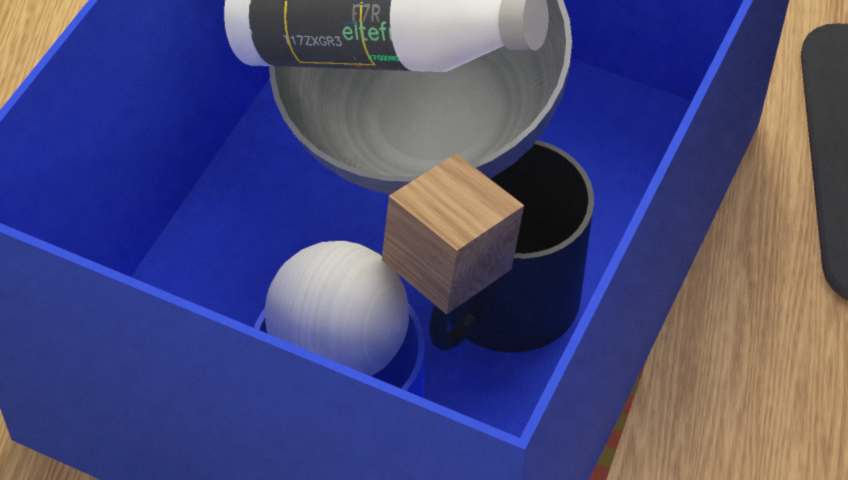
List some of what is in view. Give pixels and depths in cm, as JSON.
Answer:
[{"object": "ball", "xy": [339, 305], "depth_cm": 87.5}]

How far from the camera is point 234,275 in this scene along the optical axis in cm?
107.4

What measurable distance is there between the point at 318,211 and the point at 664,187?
300 millimetres

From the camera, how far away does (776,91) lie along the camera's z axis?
45.89 inches

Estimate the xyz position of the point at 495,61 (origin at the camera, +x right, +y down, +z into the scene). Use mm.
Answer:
(40, -101, 1025)

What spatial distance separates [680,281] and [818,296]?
0.08 metres

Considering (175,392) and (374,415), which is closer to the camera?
(374,415)

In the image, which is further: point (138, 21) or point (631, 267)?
point (138, 21)

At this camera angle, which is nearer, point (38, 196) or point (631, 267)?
point (631, 267)

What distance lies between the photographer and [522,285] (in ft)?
3.24

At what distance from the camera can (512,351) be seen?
104.3 cm

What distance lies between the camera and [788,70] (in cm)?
117.6

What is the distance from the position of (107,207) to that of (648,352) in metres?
0.32

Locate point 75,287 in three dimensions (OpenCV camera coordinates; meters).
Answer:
(-0.160, 0.022, 0.832)

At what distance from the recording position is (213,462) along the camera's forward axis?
911 millimetres

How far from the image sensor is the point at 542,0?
88.8 cm

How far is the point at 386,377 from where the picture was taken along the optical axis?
1008 mm

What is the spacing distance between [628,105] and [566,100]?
39 mm
